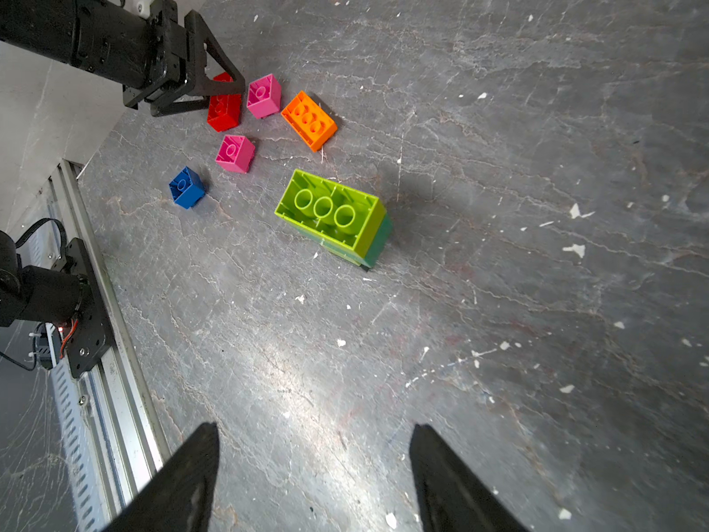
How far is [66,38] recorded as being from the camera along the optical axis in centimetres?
21.0

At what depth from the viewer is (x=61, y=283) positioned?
333mm

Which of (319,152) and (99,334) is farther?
(99,334)

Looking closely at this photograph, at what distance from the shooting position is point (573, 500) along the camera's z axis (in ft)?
0.590

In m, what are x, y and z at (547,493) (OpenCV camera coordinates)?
(0.108, 0.120, 0.184)

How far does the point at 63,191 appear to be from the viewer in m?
0.467

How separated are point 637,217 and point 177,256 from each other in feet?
1.318

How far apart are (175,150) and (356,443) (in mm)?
401

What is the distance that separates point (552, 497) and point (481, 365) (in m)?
0.071

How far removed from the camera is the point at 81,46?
8.62 inches

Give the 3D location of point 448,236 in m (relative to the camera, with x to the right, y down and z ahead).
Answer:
(0.069, -0.021, 0.237)

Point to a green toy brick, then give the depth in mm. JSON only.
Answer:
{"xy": [331, 221], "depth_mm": 186}

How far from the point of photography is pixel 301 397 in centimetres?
24.2

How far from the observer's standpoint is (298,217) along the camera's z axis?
0.656 feet

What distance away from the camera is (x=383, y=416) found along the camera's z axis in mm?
219

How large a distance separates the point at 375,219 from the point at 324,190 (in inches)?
1.60

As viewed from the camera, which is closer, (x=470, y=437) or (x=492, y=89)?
(x=470, y=437)

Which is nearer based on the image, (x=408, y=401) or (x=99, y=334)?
(x=408, y=401)
